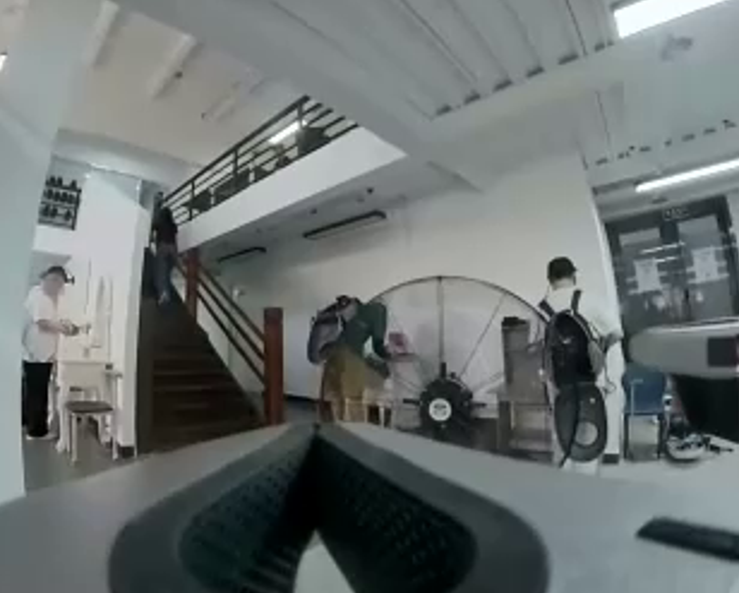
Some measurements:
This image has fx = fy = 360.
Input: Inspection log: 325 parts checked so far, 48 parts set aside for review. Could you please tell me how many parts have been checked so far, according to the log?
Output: According to the log, 325 parts have been checked so far.
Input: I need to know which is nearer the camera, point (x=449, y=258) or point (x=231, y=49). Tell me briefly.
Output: Out of point (x=449, y=258) and point (x=231, y=49), closest to the camera is point (x=231, y=49).
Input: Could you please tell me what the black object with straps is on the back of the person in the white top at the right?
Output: A black backpack
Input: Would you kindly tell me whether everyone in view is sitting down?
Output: No, the people in view are on their feet.
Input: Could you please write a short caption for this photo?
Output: People stand around a white-walled room with a dark staircase and a large hoop-shaped frame with a black hub.
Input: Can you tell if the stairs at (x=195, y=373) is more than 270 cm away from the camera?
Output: yes
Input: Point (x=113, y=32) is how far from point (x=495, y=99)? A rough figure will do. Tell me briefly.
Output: The distance separating point (x=495, y=99) and point (x=113, y=32) is roughly 629 cm.
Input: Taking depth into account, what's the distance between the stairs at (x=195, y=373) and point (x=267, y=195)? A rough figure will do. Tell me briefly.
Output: Measured in 3D, the distance from the stairs at (x=195, y=373) to point (x=267, y=195) is 233 cm.
